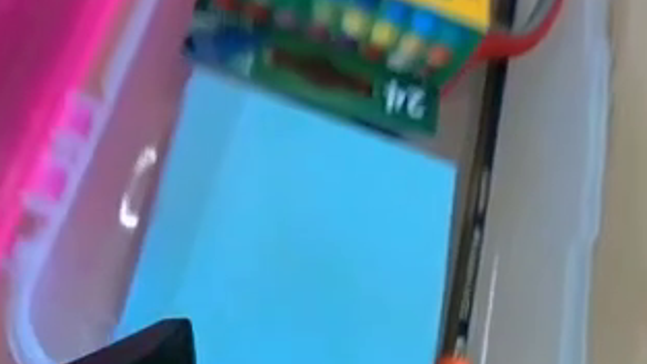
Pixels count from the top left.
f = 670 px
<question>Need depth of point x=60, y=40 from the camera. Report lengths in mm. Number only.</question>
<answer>174</answer>
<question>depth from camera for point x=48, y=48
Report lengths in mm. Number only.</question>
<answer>173</answer>
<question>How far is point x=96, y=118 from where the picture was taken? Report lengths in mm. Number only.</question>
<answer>144</answer>
